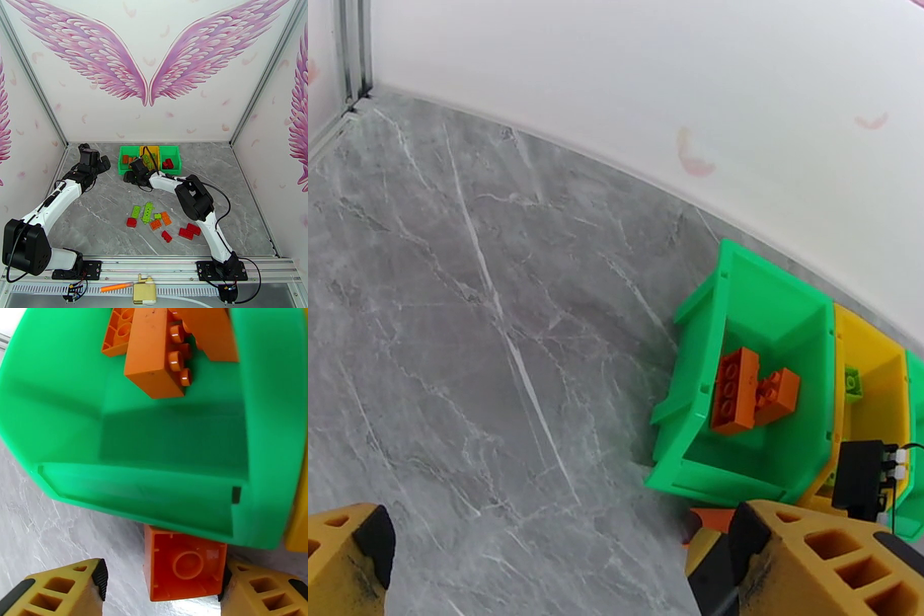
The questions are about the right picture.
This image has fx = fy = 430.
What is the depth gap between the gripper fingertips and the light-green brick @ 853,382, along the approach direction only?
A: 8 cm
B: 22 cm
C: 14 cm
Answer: B
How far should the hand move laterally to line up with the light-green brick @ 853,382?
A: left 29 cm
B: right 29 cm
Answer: B
